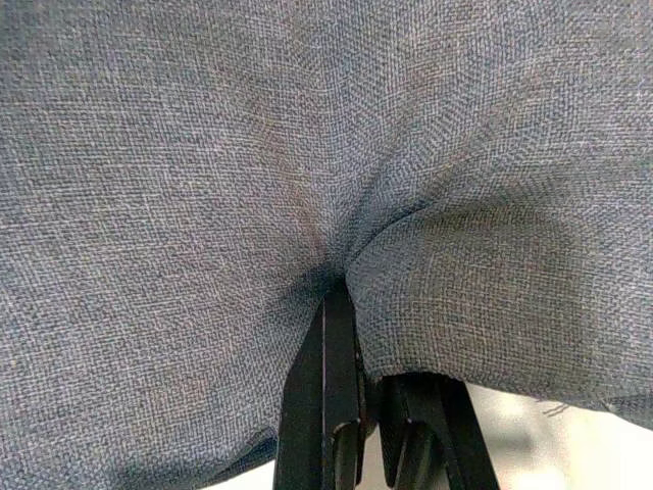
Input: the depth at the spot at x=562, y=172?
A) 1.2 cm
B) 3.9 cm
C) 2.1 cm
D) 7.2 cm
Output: D
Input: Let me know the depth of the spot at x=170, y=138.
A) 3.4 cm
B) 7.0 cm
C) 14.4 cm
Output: B
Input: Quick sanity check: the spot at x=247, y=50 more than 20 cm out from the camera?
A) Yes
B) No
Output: B
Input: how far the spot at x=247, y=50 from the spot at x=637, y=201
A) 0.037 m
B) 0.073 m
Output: B
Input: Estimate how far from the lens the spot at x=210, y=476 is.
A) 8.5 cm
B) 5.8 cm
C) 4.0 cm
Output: A
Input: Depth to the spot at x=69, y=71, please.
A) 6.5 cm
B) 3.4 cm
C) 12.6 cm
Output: A
